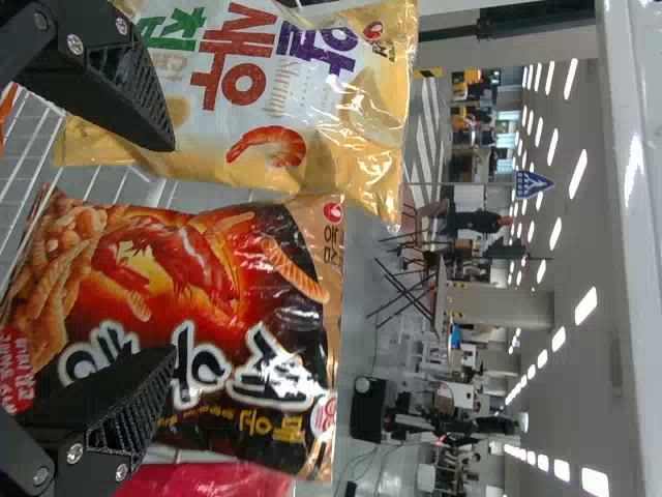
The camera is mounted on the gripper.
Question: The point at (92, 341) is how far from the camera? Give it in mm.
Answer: 216 millimeters

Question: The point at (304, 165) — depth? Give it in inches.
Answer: 10.9 inches

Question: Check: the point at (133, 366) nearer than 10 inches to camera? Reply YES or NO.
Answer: YES

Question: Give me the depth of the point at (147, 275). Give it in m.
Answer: 0.222 meters

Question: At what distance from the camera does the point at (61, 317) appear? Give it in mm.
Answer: 218 millimeters

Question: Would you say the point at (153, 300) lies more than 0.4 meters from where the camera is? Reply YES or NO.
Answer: NO

